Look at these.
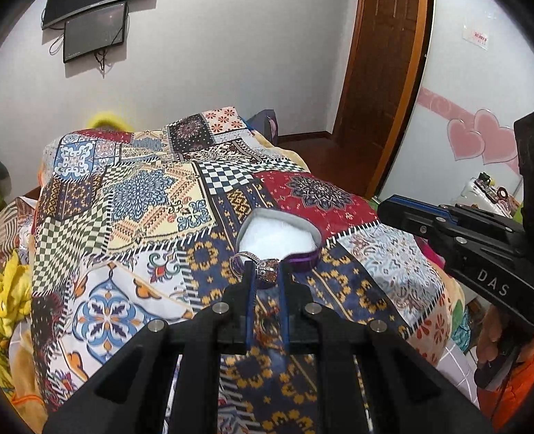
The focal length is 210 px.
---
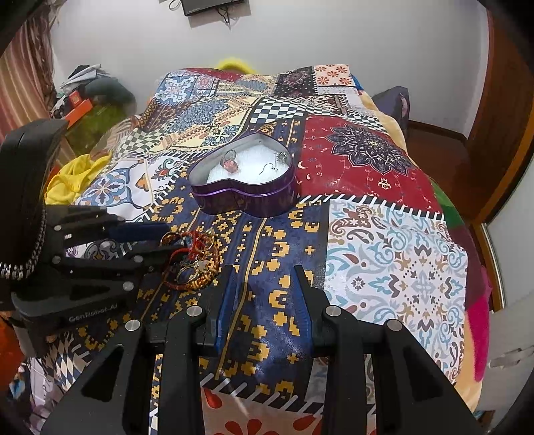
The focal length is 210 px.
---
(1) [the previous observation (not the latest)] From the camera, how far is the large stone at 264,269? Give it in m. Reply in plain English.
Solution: The depth at the large stone at 264,269 is 0.128 meters.
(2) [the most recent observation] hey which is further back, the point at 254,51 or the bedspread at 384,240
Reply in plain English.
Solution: When the point at 254,51 and the bedspread at 384,240 are compared by camera distance, the farther is the point at 254,51.
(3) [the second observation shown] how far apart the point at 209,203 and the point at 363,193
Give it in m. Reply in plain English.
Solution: Between the point at 209,203 and the point at 363,193, the distance is 0.139 meters.
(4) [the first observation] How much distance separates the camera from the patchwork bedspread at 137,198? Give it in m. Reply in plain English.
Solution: The camera sees the patchwork bedspread at 137,198 at a depth of 0.307 meters.
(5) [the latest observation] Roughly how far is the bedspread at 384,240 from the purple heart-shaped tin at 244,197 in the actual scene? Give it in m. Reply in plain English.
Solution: Measured point to point, the bedspread at 384,240 and the purple heart-shaped tin at 244,197 are 0.112 meters apart.
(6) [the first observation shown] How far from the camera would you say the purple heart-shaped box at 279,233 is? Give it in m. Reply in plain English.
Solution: In camera coordinates, the purple heart-shaped box at 279,233 has a depth of 0.262 meters.
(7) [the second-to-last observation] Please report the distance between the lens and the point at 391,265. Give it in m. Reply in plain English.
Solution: The point at 391,265 is at a depth of 0.232 meters.
